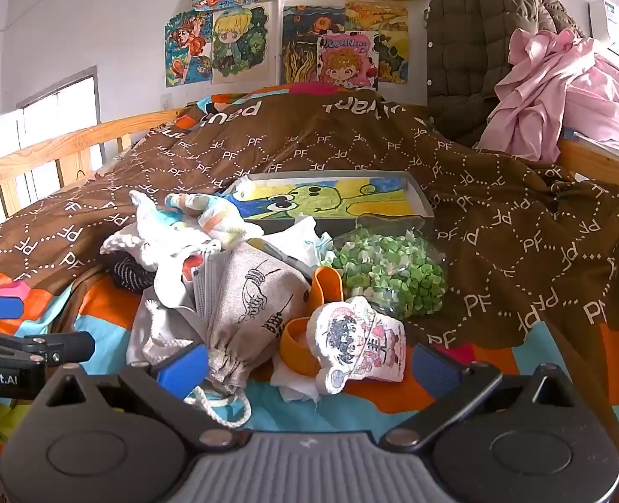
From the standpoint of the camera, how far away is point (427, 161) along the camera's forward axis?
0.622 metres

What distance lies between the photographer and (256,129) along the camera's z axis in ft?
2.600

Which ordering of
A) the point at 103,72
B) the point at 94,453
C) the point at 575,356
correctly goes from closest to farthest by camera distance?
the point at 94,453 < the point at 575,356 < the point at 103,72

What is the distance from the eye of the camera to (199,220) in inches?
13.59

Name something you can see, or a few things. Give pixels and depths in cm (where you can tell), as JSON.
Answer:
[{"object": "striped pastel cloth", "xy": [211, 215], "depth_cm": 33.6}, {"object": "orange band", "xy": [327, 288]}, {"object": "grey drawstring bag", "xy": [254, 309], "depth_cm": 27.6}, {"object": "black dotted cloth", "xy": [130, 273], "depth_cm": 32.1}, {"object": "colourful drawing", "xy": [320, 199], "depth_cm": 60.0}]

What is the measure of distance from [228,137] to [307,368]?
27.73 inches

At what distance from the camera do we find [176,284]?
0.287m

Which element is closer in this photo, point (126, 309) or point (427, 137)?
point (126, 309)

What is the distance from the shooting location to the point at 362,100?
2.662 ft

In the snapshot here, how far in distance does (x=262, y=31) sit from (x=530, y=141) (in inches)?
45.09

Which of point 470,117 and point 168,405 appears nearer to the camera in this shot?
point 168,405

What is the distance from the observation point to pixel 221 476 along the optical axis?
43 millimetres

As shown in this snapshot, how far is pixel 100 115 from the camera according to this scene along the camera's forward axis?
4.454ft

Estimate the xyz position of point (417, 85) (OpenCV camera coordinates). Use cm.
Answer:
(44.2, -68.8, 112.8)

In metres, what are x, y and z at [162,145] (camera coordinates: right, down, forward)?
(-0.420, -0.310, 0.809)

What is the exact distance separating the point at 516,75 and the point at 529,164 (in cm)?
29.0

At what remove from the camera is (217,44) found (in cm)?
115.0

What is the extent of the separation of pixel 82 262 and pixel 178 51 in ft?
4.204
